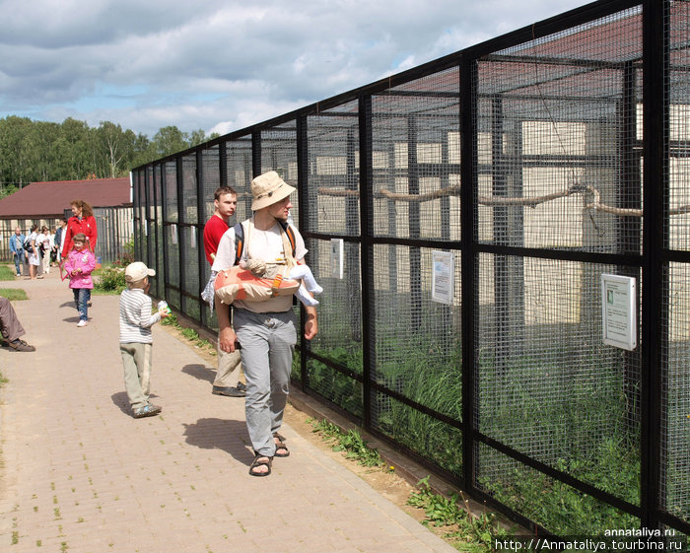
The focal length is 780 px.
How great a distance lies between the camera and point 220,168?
9695 millimetres

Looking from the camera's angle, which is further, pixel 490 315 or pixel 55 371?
pixel 55 371

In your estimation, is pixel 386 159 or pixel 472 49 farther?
pixel 386 159

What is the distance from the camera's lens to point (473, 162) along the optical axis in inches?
166

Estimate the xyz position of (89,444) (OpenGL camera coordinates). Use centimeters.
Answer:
(-197, -129, -599)

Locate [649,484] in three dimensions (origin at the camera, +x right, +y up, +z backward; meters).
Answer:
(1.19, -0.82, -3.05)

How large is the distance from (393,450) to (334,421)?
0.93 meters

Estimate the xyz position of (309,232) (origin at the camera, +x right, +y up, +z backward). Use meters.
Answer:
(-0.32, 0.40, -6.98)

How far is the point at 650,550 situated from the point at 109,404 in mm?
5424

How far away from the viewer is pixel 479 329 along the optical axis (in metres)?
4.30

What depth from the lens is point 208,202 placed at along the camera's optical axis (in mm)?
10766

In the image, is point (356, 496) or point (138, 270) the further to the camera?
point (138, 270)

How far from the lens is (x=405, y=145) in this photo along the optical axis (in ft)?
17.9

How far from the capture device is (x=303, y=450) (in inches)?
227

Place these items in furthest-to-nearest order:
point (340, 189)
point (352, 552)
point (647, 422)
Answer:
point (340, 189) > point (352, 552) > point (647, 422)

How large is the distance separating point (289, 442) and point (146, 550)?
2.09m

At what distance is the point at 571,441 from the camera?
13.0ft

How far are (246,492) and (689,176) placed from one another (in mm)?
3174

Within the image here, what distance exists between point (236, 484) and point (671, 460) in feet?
9.27

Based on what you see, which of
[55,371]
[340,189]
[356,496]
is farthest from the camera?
[55,371]

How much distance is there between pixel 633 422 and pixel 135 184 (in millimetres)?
15827

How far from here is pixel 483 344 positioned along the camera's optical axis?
430 centimetres

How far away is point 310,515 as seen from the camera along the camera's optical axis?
4.43 meters
